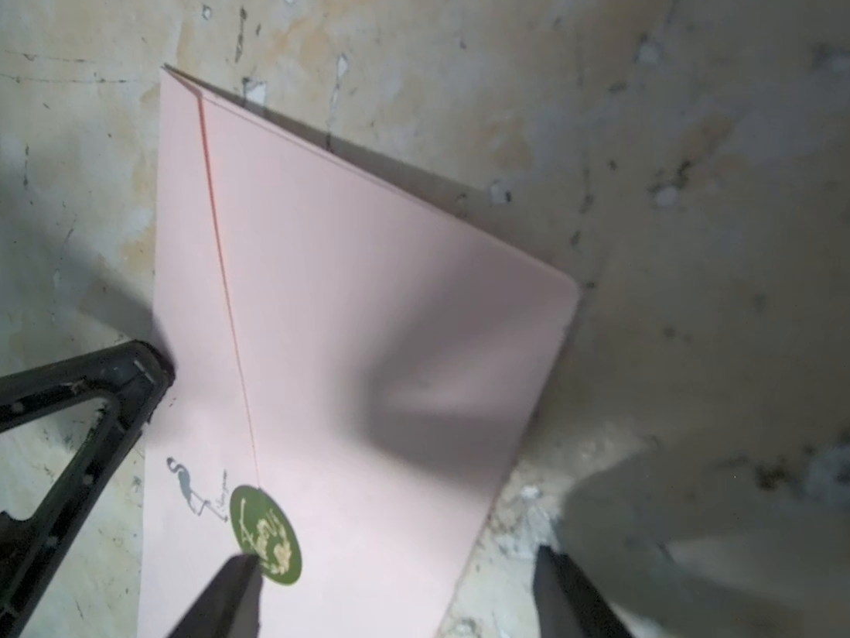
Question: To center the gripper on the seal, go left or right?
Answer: left

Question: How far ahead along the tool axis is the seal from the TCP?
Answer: 4.1 cm

